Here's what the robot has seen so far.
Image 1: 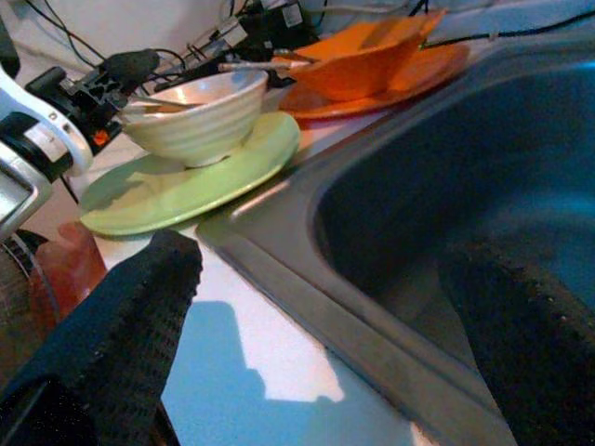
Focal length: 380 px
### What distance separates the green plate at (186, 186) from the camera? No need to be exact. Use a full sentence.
The camera sees the green plate at (186, 186) at a depth of 36 centimetres.

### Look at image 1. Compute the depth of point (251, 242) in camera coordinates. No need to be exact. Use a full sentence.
The distance between the lens and point (251, 242) is 26 centimetres.

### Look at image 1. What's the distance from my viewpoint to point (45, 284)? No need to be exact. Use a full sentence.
Relative to the camera, point (45, 284) sits at a depth of 52 centimetres.

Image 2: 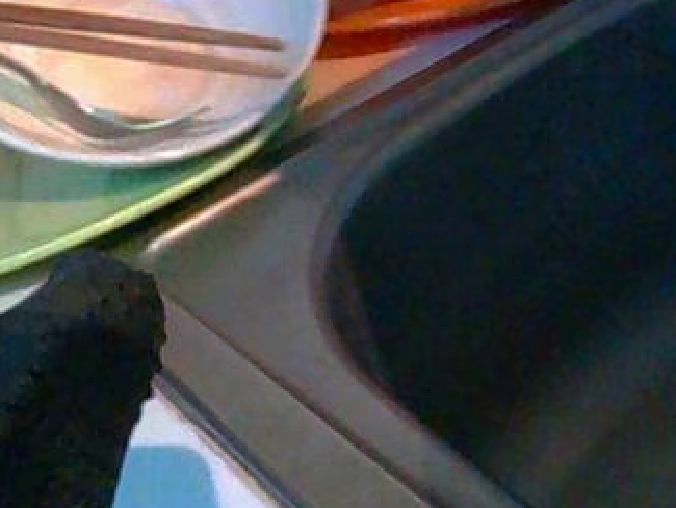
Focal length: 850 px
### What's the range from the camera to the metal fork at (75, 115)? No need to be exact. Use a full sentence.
The metal fork at (75, 115) is at a depth of 32 centimetres.

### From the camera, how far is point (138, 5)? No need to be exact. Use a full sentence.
From the lens, point (138, 5) is about 35 centimetres away.

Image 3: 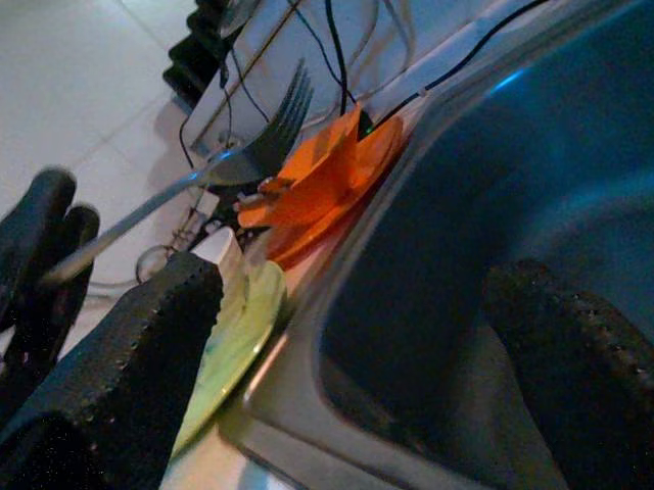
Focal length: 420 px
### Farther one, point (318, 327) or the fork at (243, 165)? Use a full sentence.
Looking at point (318, 327) and the fork at (243, 165), the one further back is point (318, 327).

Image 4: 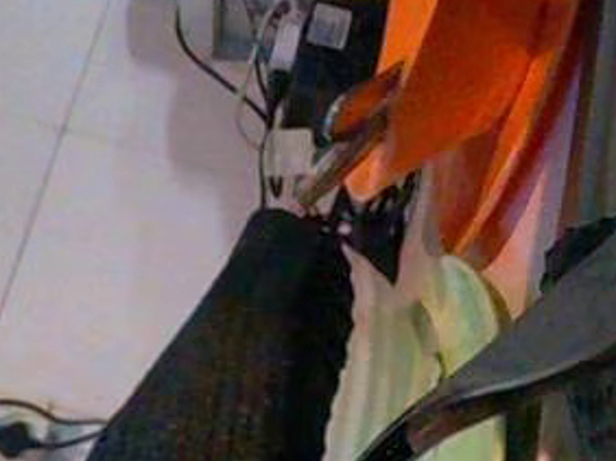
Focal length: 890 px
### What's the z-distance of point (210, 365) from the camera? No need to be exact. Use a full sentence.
Point (210, 365) is at a depth of 7 centimetres.

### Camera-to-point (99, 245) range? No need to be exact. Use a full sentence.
The depth of point (99, 245) is 96 centimetres.

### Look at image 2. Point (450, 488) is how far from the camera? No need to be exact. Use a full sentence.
The scene depth at point (450, 488) is 17 centimetres.

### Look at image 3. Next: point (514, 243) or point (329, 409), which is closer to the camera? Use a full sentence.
Of point (514, 243) and point (329, 409), the shallower in depth is point (329, 409).

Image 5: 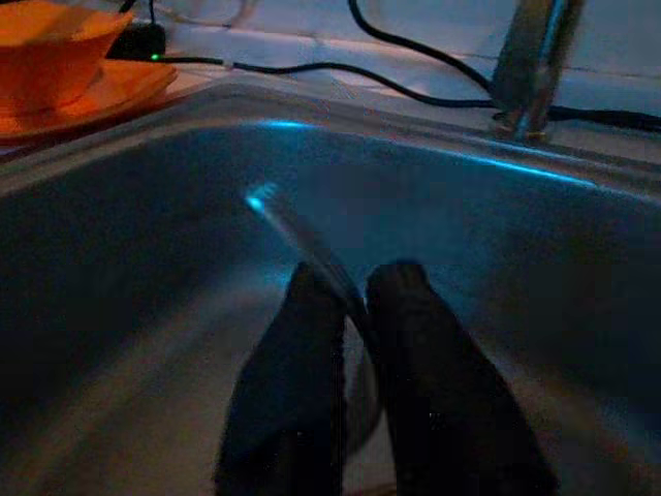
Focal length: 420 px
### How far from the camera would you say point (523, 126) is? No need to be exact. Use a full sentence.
Point (523, 126) sits 30 centimetres from the camera.

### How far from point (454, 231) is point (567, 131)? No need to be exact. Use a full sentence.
The direct distance between point (567, 131) and point (454, 231) works out to 12 centimetres.

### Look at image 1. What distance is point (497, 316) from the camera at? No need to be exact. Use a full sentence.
The distance between the lens and point (497, 316) is 8 centimetres.

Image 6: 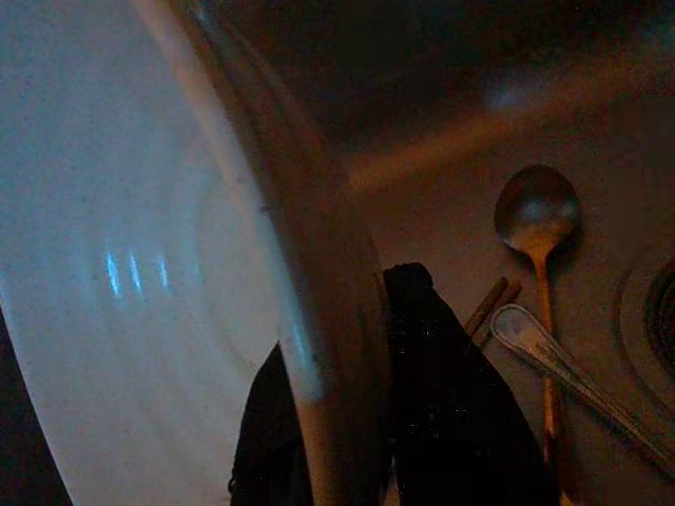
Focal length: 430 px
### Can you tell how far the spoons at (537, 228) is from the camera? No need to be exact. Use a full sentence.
The distance from the camera to the spoons at (537, 228) comes out to 25 centimetres.

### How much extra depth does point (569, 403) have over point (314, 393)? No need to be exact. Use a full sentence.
The depth offset of point (569, 403) relative to point (314, 393) is 17 centimetres.

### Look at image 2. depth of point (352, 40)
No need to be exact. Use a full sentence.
The photo places point (352, 40) at a depth of 42 centimetres.

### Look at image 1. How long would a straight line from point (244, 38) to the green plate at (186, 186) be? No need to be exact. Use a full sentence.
A straight line from point (244, 38) to the green plate at (186, 186) would be 53 centimetres long.

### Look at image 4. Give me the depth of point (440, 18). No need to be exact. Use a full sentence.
Measured from the camera, point (440, 18) is 35 centimetres away.

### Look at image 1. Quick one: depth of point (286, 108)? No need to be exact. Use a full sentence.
Looking through the camera, point (286, 108) is about 49 centimetres away.

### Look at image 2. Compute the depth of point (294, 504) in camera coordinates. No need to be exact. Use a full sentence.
Point (294, 504) is at a depth of 18 centimetres.

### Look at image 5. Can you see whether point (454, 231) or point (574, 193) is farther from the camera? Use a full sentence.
When point (454, 231) and point (574, 193) are compared by camera distance, the farther is point (454, 231).

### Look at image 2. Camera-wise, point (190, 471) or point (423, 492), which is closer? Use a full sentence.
In the comparison between point (190, 471) and point (423, 492), the closer to the camera is point (423, 492).

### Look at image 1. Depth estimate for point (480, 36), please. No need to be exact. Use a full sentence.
Looking through the camera, point (480, 36) is about 50 centimetres away.

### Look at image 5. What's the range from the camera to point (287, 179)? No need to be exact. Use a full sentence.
The camera sees point (287, 179) at a depth of 36 centimetres.

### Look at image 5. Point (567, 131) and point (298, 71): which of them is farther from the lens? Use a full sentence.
Between point (567, 131) and point (298, 71), the one lying at greater depth is point (298, 71).

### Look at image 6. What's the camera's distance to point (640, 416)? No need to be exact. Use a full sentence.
Relative to the camera, point (640, 416) sits at a depth of 20 centimetres.

